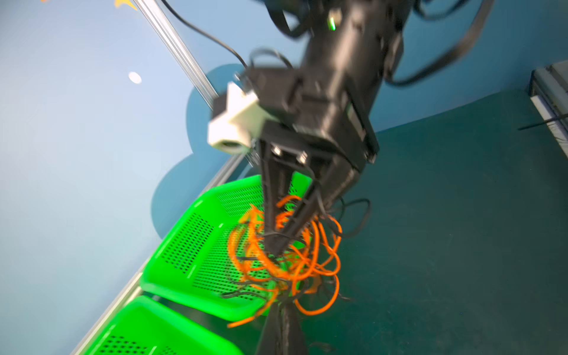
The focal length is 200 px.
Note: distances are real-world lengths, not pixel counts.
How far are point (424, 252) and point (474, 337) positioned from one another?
8.9 centimetres

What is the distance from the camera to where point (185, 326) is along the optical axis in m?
0.243

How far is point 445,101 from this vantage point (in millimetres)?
430

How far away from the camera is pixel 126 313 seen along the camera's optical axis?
13.88 inches

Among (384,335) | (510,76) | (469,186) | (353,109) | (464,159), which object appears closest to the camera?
(353,109)

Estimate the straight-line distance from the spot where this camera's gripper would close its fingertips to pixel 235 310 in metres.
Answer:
0.159

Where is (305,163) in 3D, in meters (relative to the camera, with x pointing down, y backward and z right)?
(-0.017, -0.124, 0.016)

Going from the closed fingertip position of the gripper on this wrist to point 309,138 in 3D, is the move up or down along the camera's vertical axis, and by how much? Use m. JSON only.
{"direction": "up", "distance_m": 0.078}

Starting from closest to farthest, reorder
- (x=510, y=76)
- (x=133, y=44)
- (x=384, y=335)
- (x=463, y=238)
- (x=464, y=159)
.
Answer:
1. (x=384, y=335)
2. (x=463, y=238)
3. (x=464, y=159)
4. (x=510, y=76)
5. (x=133, y=44)

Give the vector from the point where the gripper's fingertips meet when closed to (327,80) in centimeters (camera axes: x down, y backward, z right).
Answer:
(-10.2, -0.3, 2.3)

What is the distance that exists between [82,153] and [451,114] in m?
0.780

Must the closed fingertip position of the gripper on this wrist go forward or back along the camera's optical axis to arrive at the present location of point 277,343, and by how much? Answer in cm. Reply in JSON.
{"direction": "back", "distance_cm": 2.5}

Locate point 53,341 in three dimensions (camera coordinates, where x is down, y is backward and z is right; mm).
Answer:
(267, -378, -436)

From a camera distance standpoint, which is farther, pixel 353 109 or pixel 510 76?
pixel 510 76

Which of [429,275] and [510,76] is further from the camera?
[510,76]

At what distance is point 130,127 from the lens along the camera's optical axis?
1.627 ft

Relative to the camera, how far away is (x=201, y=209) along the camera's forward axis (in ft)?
1.744

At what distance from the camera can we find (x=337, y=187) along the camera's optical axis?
129 millimetres

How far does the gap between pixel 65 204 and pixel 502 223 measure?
2.377 ft

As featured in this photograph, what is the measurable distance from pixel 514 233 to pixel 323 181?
0.270m

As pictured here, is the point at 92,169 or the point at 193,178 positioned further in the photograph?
the point at 193,178

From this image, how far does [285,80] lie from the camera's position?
10.5 centimetres

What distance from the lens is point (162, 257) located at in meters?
0.452

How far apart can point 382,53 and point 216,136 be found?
0.133 meters

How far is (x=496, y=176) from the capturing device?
10.98 inches

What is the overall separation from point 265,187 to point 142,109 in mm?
547

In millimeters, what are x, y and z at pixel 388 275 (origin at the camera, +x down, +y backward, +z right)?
(102, -262, 143)
